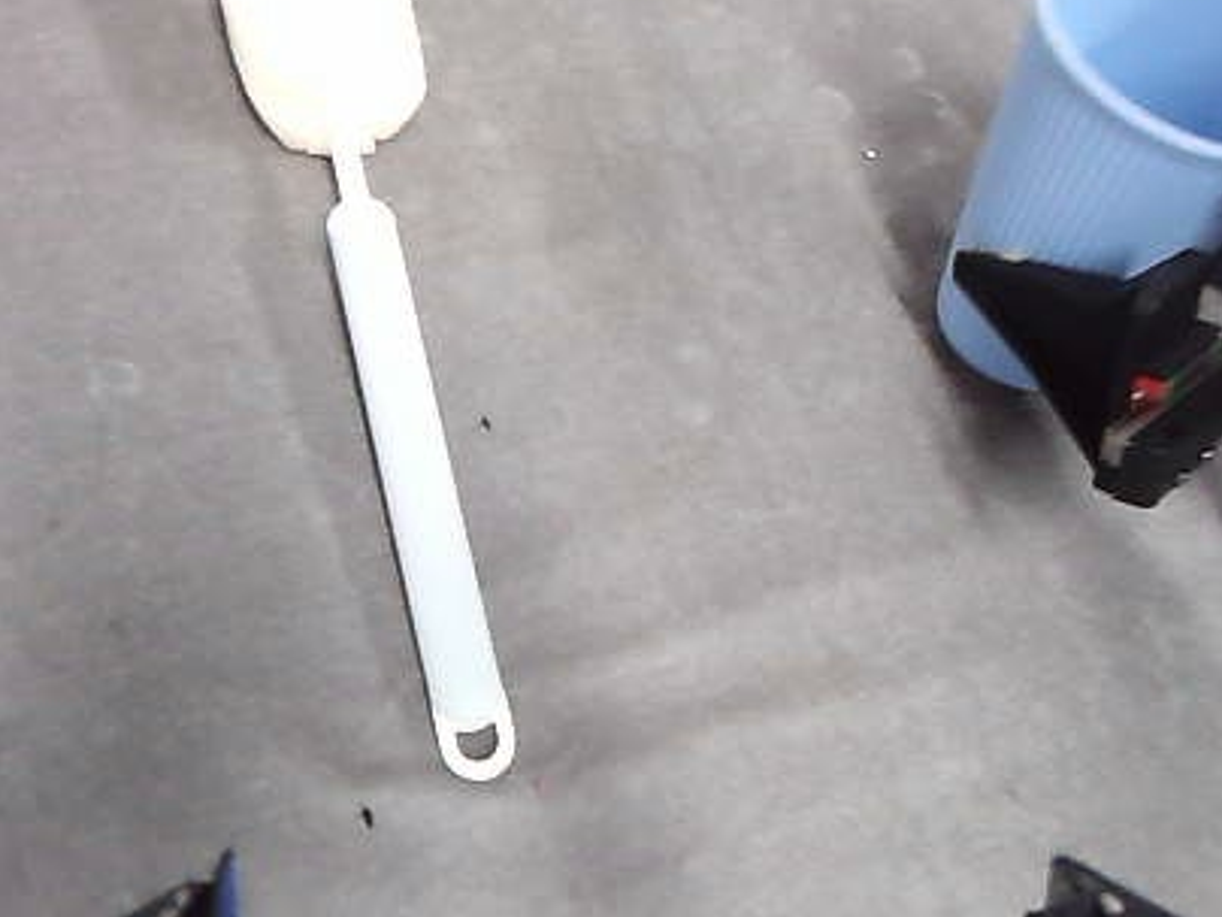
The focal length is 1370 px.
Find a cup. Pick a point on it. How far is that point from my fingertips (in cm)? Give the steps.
Where the fingertips would meet: at (639, 908), depth ≈ 13.3 cm
Cup: at (1135, 131), depth ≈ 34.1 cm
Forward = object depth - fingertip depth = 34.1 - 13.3 = 20.8 cm
Right of the fingertips ≈ 12.2 cm
Down from the fingertips ≈ -15.0 cm
Straight-line distance = √(forward² + right² + down²) = √(20.8² + 12.2² + (-15.0)²) = 28.4 cm
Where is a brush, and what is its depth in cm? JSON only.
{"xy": [406, 446], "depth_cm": 36.4}
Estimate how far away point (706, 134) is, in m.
0.466
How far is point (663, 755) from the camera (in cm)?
36.5
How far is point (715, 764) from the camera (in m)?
0.367
